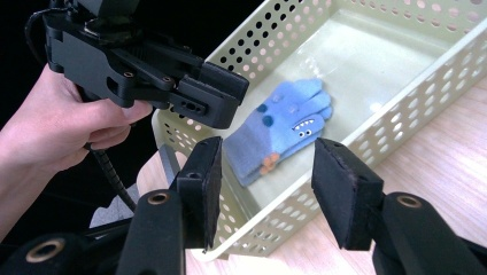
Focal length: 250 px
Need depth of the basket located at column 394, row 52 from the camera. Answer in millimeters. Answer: 262mm.
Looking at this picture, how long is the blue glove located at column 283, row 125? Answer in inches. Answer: 5.1in.
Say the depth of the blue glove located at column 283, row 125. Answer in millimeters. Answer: 272mm.
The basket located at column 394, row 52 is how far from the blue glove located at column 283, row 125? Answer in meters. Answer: 0.140m.
